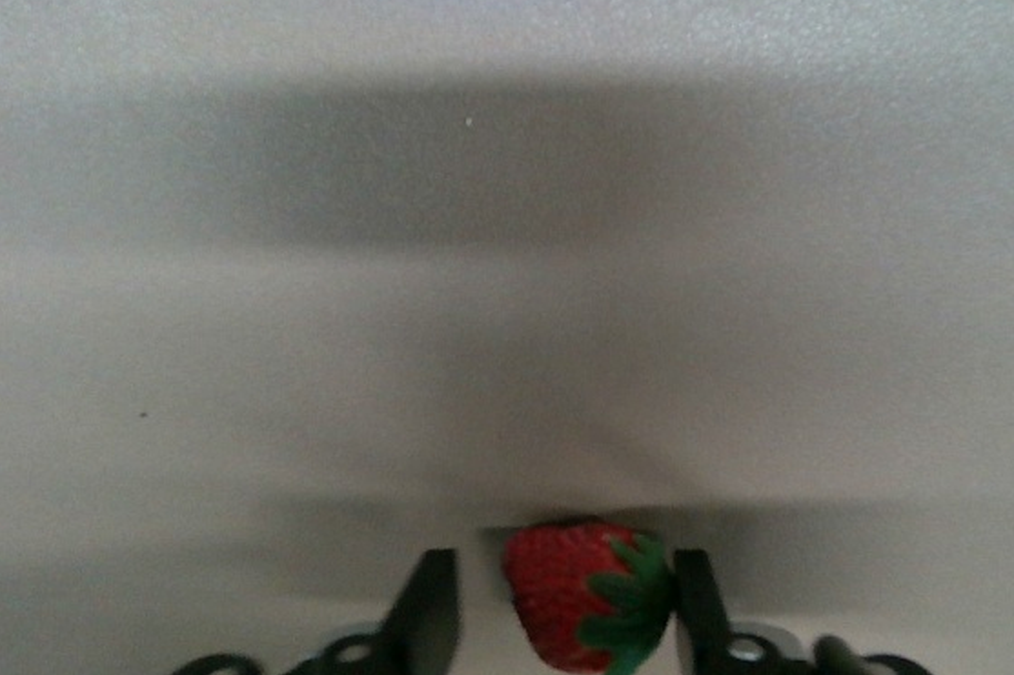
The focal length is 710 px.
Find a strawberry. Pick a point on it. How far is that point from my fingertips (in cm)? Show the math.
Where the fingertips would meet: at (538, 584), depth ≈ 16.4 cm
Strawberry: at (590, 581), depth ≈ 14.3 cm
Ahead = object depth - fingertip depth = 14.3 - 16.4 = -2.1 cm
Right of the fingertips ≈ 1.2 cm
Down from the fingertips ≈ -0.8 cm
Distance = sqrt(ahead^2 + right^2 + down^2) = sqrt((-2.1)^2 + 1.2^2 + (-0.8)^2) = 2.5 cm
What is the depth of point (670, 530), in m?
0.157
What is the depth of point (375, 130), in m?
0.129
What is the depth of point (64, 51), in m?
0.128
